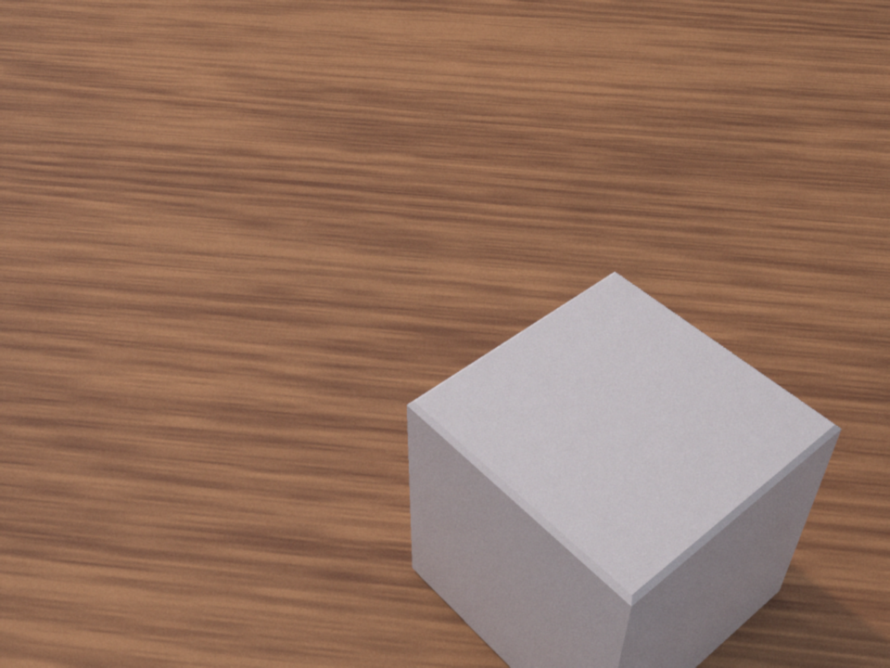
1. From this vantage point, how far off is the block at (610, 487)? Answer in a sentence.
Looking through the camera, the block at (610, 487) is about 7.2 inches away.
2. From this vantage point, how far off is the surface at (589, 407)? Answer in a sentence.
Looking through the camera, the surface at (589, 407) is about 7.7 inches away.
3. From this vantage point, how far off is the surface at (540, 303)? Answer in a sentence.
Looking through the camera, the surface at (540, 303) is about 11.3 inches away.
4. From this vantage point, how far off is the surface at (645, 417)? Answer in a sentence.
Looking through the camera, the surface at (645, 417) is about 7.6 inches away.
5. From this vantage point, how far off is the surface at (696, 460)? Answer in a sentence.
Looking through the camera, the surface at (696, 460) is about 7.3 inches away.
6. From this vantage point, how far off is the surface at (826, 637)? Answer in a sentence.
Looking through the camera, the surface at (826, 637) is about 8.7 inches away.
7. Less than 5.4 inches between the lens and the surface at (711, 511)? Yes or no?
No
